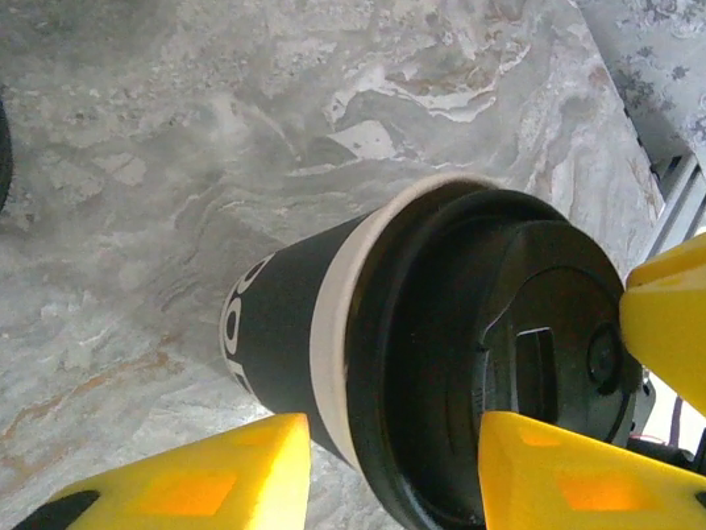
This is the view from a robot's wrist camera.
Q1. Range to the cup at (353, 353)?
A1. 10.8 cm

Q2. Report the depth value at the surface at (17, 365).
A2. 17.1 cm

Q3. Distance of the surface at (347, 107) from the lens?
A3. 24.5 cm

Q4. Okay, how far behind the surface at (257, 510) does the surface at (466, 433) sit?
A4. 3.6 cm

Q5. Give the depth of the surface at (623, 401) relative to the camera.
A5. 12.9 cm

